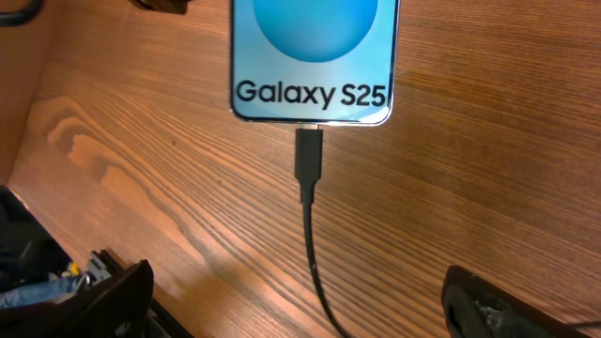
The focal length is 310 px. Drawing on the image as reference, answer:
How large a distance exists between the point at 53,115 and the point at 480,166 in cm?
73.0

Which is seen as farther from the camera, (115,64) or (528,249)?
(115,64)

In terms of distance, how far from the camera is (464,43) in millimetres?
262

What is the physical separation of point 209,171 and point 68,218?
33.8 cm

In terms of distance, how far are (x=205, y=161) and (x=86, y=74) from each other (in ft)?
1.17

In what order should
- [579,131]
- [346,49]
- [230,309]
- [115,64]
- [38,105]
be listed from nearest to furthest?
[346,49]
[579,131]
[230,309]
[115,64]
[38,105]

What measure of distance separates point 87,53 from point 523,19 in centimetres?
66.1

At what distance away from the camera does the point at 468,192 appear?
9.71 inches

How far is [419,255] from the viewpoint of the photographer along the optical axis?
258mm

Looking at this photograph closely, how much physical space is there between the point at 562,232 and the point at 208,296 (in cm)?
34.7

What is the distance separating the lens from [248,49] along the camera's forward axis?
123mm

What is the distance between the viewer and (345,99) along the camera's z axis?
0.13 metres

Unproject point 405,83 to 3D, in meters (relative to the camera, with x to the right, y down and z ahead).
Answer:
(0.100, -0.079, 0.282)

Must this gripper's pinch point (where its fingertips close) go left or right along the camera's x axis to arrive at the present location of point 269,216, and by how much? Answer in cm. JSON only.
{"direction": "left", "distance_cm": 3.1}

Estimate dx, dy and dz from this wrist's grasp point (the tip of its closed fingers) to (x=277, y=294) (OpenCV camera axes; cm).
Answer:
(-2.1, 9.7, 22.3)

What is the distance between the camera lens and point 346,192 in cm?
29.5

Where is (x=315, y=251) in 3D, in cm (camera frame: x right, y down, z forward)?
(1.8, 8.3, 30.2)

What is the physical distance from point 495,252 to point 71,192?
62.7cm

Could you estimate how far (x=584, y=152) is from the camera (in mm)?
216

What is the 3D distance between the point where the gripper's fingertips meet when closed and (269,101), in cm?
7.1

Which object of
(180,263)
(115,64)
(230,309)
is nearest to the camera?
(230,309)

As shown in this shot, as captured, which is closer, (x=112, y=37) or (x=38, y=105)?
(x=112, y=37)

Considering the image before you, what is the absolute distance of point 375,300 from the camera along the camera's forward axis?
271 millimetres

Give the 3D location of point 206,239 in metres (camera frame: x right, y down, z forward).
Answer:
(-0.112, 0.088, 0.373)

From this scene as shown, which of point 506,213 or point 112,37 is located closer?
point 506,213

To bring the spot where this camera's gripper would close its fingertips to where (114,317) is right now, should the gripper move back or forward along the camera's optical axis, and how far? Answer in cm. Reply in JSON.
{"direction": "back", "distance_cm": 1.8}

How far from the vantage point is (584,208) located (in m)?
0.21
